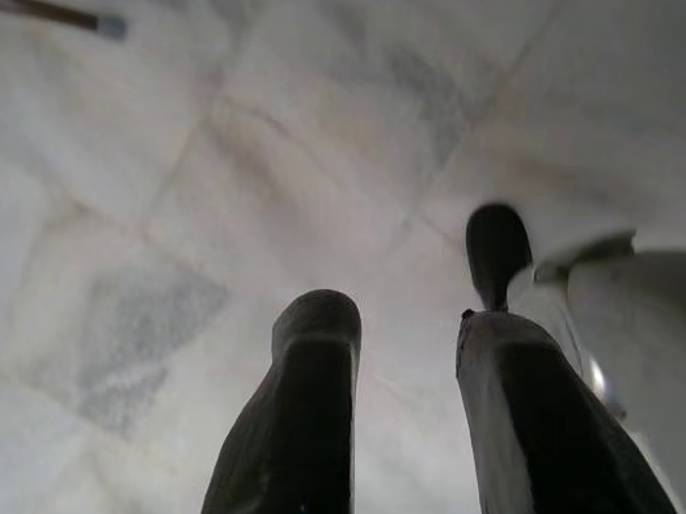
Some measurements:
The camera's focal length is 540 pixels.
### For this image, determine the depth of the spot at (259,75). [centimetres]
About 64.9 centimetres.

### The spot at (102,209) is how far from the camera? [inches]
About 27.4 inches.

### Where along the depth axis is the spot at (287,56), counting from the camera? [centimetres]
About 64.2 centimetres.

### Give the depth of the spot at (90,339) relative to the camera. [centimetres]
About 71.3 centimetres.

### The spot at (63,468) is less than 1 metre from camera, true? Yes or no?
Yes.

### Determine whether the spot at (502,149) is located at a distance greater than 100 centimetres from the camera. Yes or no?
No.

